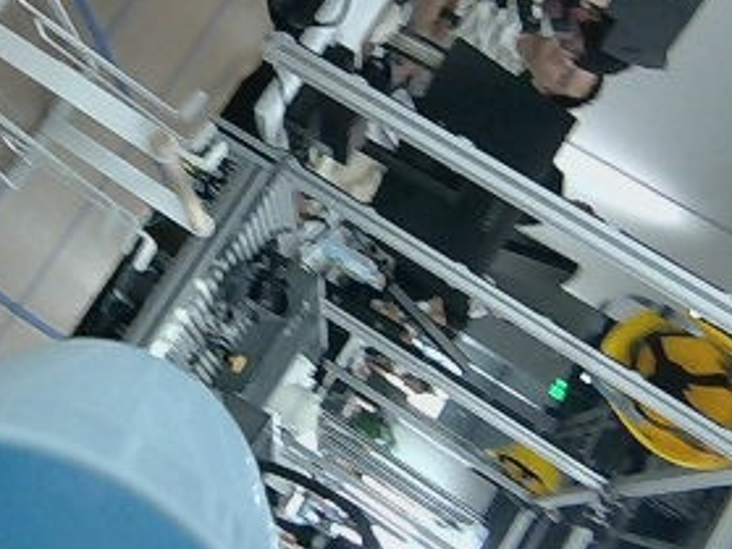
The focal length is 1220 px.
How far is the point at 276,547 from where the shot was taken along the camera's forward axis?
6.40 inches

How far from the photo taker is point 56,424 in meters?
0.143

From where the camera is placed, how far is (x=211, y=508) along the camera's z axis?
5.70 inches

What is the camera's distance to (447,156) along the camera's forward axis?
152.8cm

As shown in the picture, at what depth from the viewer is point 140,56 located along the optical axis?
1179 mm

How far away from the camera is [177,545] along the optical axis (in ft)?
0.751

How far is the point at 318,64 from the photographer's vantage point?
5.099 feet

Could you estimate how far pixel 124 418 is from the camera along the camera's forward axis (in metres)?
0.158

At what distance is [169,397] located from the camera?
18.4 centimetres
